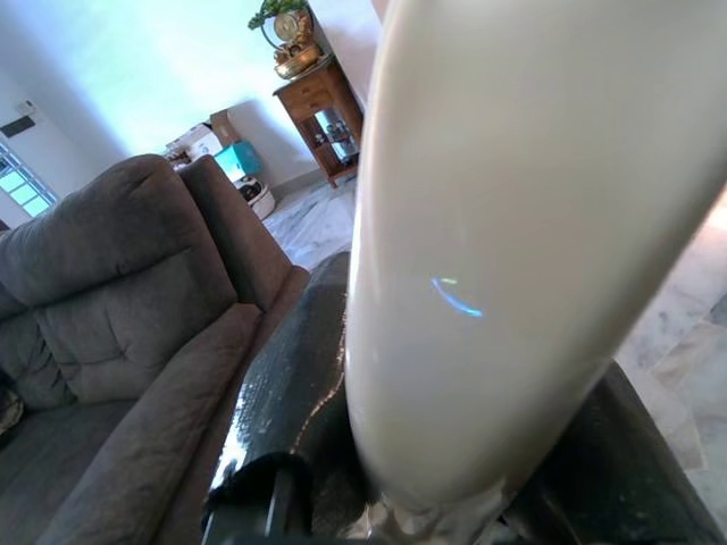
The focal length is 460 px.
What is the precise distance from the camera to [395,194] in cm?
6.7

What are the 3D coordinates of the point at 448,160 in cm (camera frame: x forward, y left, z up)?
(6.3, -1.2, 1.5)

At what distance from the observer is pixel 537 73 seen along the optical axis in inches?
2.28

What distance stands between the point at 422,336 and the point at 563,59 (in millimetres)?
41

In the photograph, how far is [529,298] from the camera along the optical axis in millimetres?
62

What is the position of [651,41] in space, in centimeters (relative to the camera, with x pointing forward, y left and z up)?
(5.5, -3.4, 2.7)

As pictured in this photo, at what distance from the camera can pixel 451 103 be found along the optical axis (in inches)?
2.46

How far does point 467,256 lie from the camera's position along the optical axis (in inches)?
2.50

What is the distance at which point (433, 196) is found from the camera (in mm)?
65

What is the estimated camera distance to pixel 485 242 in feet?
0.205

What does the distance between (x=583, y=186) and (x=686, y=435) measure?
110.9 centimetres

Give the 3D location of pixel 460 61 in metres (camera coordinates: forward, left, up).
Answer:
(0.061, -0.013, 0.027)

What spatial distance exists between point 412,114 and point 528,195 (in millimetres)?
20

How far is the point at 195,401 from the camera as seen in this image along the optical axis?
89.8 cm

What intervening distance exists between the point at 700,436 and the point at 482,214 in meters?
1.109

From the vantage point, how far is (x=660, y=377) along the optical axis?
1030 millimetres

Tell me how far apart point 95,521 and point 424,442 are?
943 mm
